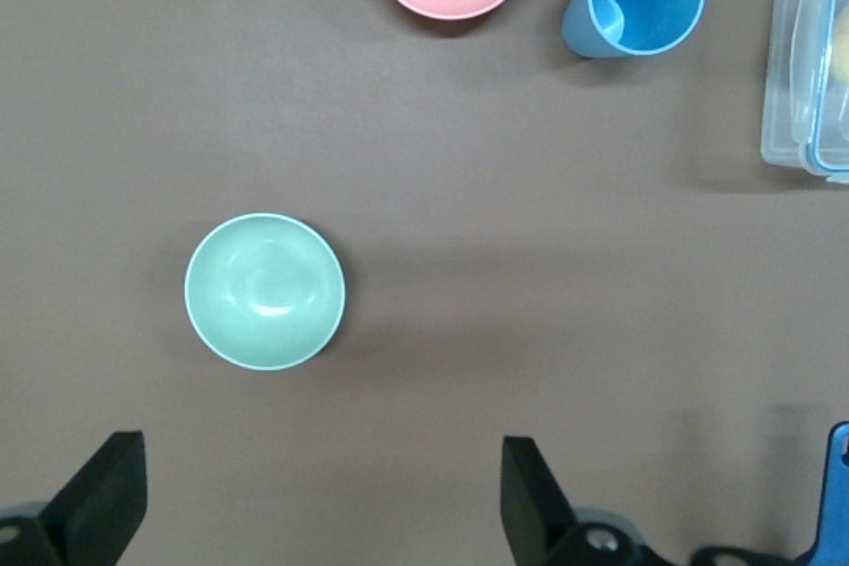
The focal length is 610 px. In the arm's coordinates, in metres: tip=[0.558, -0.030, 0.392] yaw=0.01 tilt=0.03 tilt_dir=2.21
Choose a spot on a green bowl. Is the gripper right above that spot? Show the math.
Green bowl: at (265, 279)
Where the gripper would land: (359, 252)
Error right in the picture: about -0.086 m
Error up in the picture: about -0.024 m
Picture right, in the arm's axes = (cos(yaw), sin(yaw)) = (cos(0.01), sin(0.01)) = (1.000, 0.010)
Picture up, in the arm's axes = (-sin(yaw), cos(yaw)) = (-0.010, 1.000)
Move = error right * picture right + error up * picture up = -0.086 * (1.000, 0.010) + (-0.024) * (-0.010, 1.000) = (-0.086, -0.025) m
New position = tip + move = (0.558, -0.030) + (-0.086, -0.025) = (0.472, -0.055) m
Distance to move = sqrt((-0.086)^2 + (-0.025)^2) = 0.090 m
Lined up (within 0.02 m)? 0.090 >= 0.02, so no
